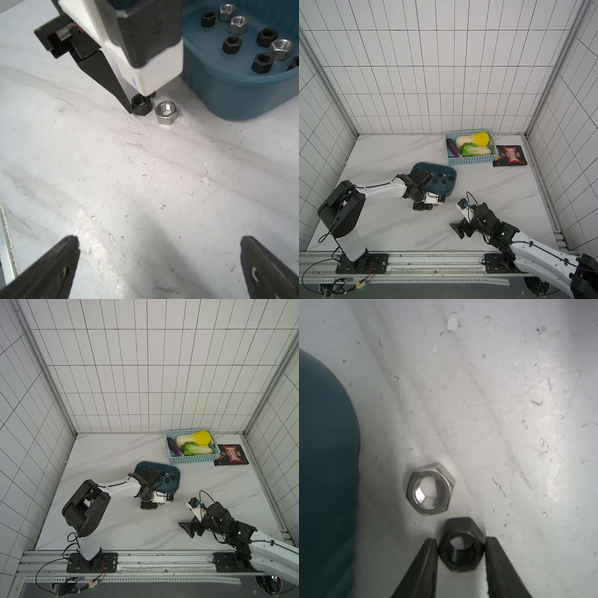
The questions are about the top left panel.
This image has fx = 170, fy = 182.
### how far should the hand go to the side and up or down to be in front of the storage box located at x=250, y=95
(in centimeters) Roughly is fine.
right 8, up 6

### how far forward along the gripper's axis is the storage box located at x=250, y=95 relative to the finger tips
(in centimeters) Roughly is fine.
8

